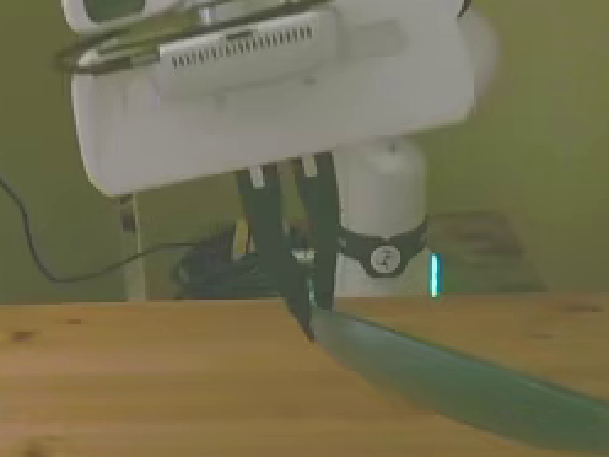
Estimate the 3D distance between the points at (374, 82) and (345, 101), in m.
0.017
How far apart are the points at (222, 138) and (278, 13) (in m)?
0.066
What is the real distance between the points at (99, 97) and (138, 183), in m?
0.046
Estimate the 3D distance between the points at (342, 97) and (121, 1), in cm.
11.4
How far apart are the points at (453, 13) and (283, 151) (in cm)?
10.1
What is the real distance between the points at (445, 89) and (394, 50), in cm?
3.1
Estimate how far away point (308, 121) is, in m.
0.467
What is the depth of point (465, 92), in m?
0.453
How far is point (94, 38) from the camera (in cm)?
45.6
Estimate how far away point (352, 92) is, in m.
0.459
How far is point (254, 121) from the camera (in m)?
0.470
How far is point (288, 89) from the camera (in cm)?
46.3
